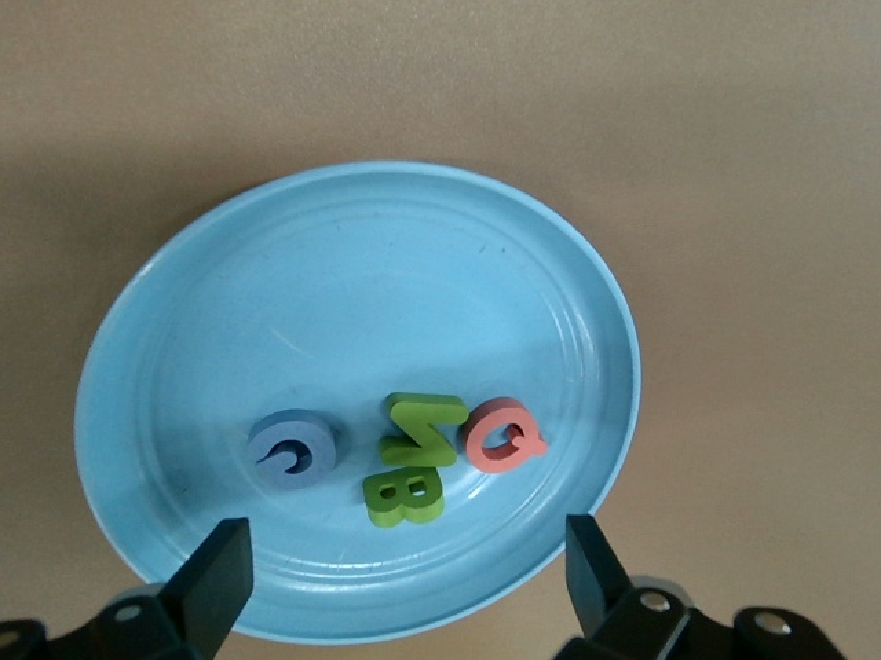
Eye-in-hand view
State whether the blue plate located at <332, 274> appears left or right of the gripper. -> I'm going with left.
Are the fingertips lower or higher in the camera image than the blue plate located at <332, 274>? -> The fingertips are lower in the camera image.
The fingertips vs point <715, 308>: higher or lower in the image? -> In the image, the fingertips appear lower than point <715, 308>.
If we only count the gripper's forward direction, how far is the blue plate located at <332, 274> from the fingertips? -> Close to 30 millimeters.
